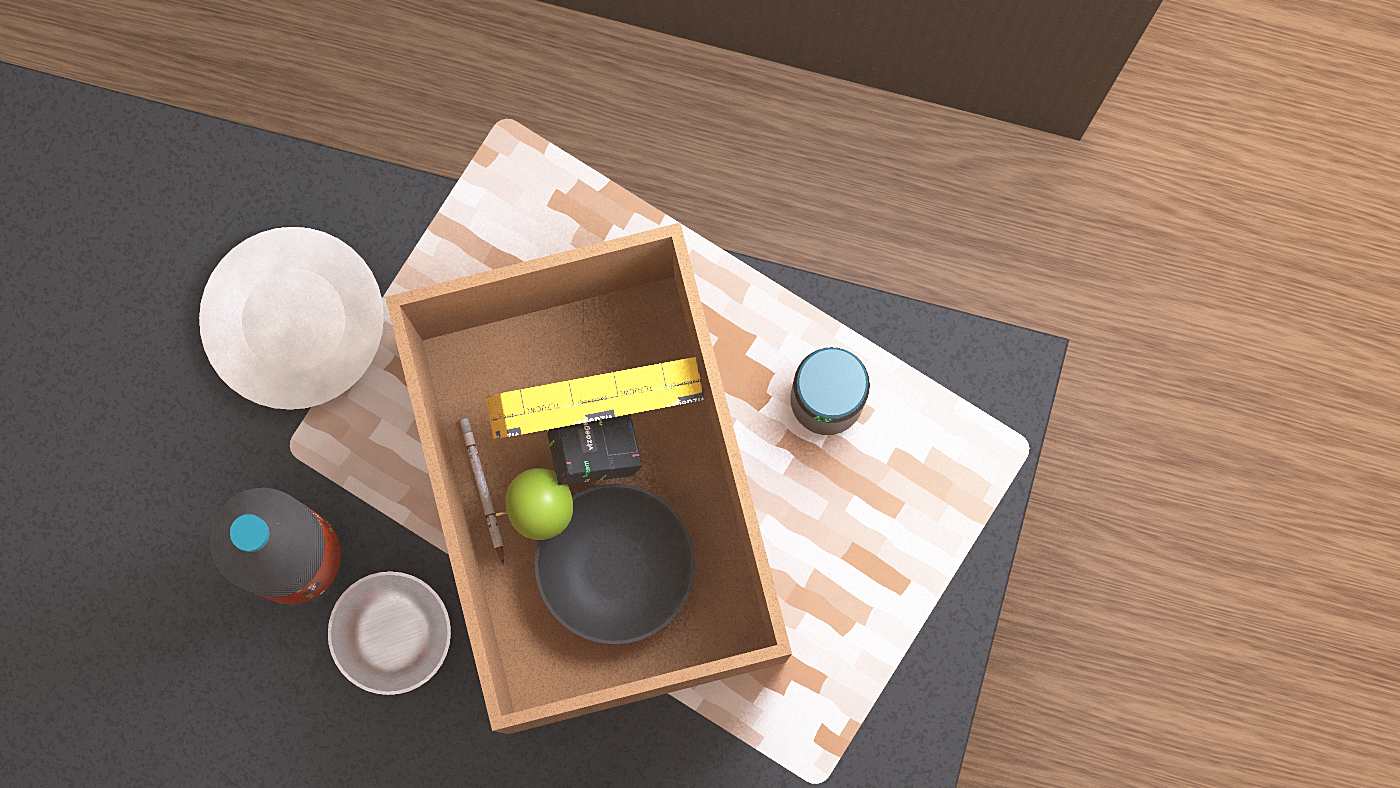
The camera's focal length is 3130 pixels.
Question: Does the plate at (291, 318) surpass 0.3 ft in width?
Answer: Yes

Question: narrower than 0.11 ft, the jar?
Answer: No

